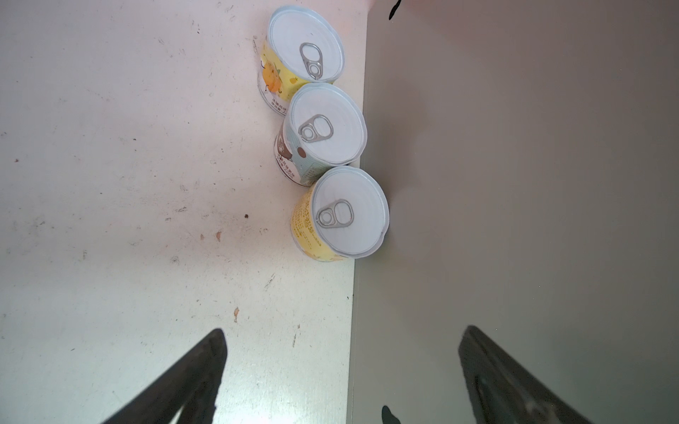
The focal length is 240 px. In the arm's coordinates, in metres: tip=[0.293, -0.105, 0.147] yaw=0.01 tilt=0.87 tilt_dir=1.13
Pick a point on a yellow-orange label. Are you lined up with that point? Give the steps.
Yellow-orange label: at (305, 234)
Where the gripper would land if lowered vertically: (268, 312)
Error right in the picture ≈ 0.020 m
Error up in the picture ≈ 0.061 m
Picture right, in the arm's axes = (cos(yaw), sin(yaw)) = (cos(0.01), sin(0.01)) = (1.000, 0.010)
Picture up, in the arm's axes = (-sin(yaw), cos(yaw)) = (-0.010, 1.000)
Move = error right × picture right + error up × picture up = 0.020 × (1.000, 0.010) + 0.061 × (-0.010, 1.000) = (0.019, 0.061) m
New position = tip + move = (0.293, -0.105) + (0.019, 0.061) = (0.312, -0.044) m
Length of the move = √(0.019² + 0.061²) = 0.064 m
Lined up (within 0.02 m)? 0.064 ≥ 0.02, so no
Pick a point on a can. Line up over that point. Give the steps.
Can: at (302, 50)
Where the gripper would land if lowered vertically: (268, 312)
Error right in the picture ≈ 0.000 m
Error up in the picture ≈ 0.213 m
Picture right, in the arm's axes = (cos(yaw), sin(yaw)) = (cos(0.01), sin(0.01)) = (1.000, 0.010)
Picture up, in the arm's axes = (-sin(yaw), cos(yaw)) = (-0.010, 1.000)
Move = error right × picture right + error up × picture up = 0.000 × (1.000, 0.010) + 0.213 × (-0.010, 1.000) = (-0.002, 0.213) m
New position = tip + move = (0.293, -0.105) + (-0.002, 0.213) = (0.291, 0.108) m
Length of the move = √((-0.002)² + 0.213²) = 0.213 m
Already lined up (within 0.02 m)? 0.213 ≥ 0.02, so no
